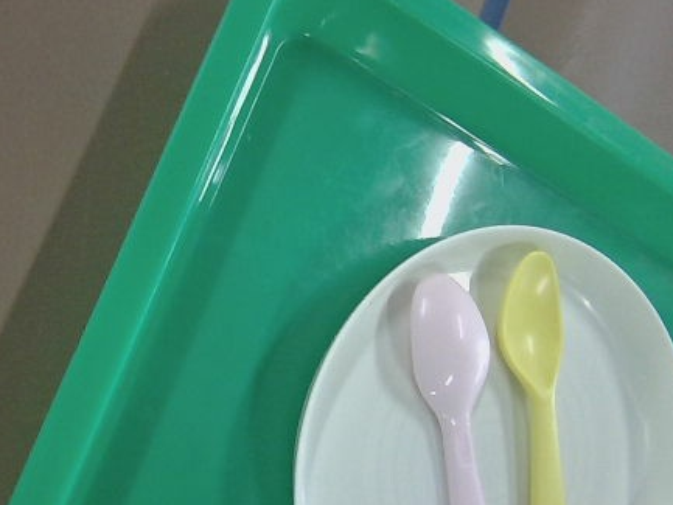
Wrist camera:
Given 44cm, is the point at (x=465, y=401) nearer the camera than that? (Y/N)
Y
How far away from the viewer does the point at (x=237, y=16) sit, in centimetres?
The camera is 22cm from the point at (x=237, y=16).
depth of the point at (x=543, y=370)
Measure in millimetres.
About 290mm.
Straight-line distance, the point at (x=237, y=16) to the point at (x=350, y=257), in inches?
Straight line: 4in.
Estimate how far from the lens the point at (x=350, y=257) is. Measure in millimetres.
The point at (x=350, y=257) sits about 269mm away.
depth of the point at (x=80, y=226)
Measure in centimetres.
Close to 23cm.
